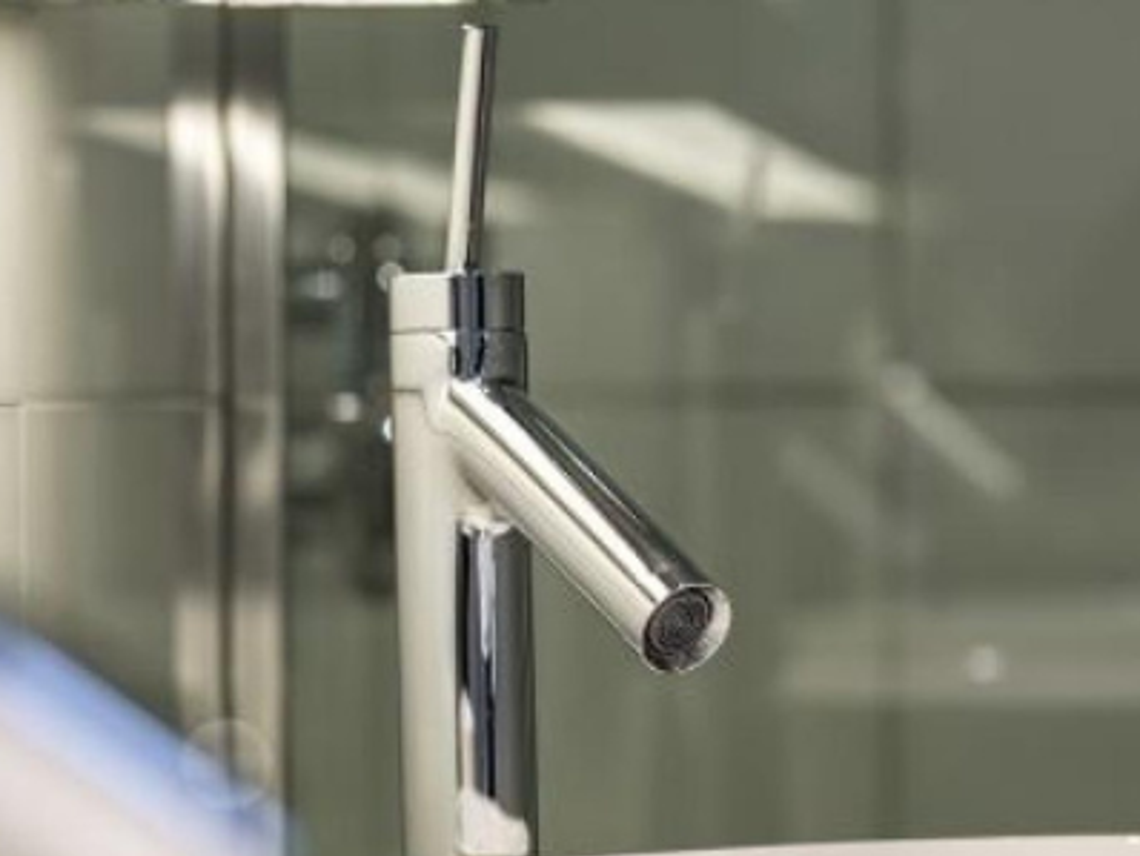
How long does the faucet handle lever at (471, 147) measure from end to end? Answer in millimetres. 85 millimetres
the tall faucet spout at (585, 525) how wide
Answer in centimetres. 3.4 centimetres
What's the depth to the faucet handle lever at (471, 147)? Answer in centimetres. 212.6 centimetres
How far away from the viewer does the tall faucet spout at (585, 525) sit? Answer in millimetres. 2050 millimetres
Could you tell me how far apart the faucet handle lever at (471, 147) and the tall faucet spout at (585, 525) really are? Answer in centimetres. 16.2 centimetres
